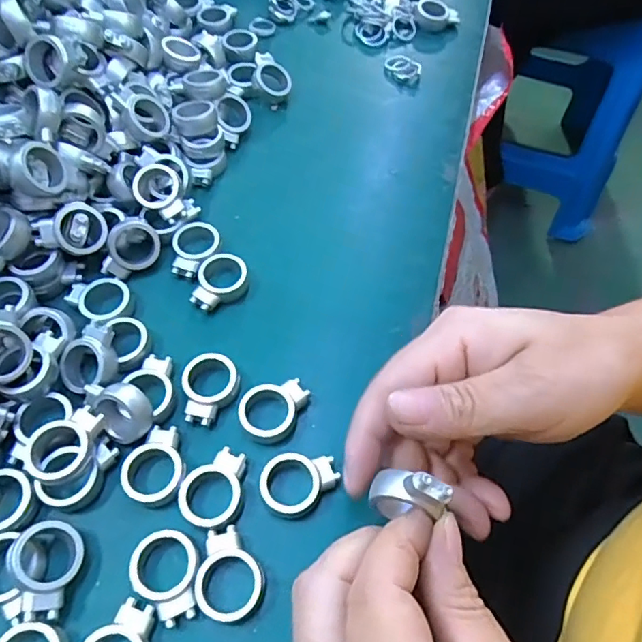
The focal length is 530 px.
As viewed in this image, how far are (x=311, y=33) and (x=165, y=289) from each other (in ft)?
0.827

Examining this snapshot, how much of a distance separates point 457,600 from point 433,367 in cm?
7.8

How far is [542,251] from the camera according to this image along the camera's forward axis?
1223 millimetres

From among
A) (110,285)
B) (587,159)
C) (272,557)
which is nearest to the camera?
(272,557)

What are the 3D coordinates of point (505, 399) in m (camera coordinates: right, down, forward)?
(0.066, 0.028, 0.190)

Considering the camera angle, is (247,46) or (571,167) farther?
(571,167)

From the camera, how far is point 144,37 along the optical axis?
1.043 ft

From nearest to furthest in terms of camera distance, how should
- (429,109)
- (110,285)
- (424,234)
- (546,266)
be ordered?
(110,285) → (424,234) → (429,109) → (546,266)

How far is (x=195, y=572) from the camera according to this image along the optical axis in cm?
20.9

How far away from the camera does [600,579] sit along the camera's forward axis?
0.795 ft

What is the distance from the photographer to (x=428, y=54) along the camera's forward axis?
398mm

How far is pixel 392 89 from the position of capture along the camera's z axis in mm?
382

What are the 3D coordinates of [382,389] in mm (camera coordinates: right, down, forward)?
(24, 26, 204)

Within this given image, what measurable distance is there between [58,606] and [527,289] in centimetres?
123.3

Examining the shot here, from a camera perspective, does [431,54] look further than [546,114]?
No

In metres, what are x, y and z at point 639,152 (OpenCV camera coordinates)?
(0.867, -0.459, 1.448)

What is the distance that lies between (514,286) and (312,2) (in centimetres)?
97.6

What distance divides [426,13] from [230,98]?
0.179 m

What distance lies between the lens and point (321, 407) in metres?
0.255

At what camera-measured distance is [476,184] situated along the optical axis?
2.198 ft

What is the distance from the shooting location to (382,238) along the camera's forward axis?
312 millimetres

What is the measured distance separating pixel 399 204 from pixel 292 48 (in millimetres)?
169

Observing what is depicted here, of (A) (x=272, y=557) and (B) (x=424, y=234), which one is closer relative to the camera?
(A) (x=272, y=557)
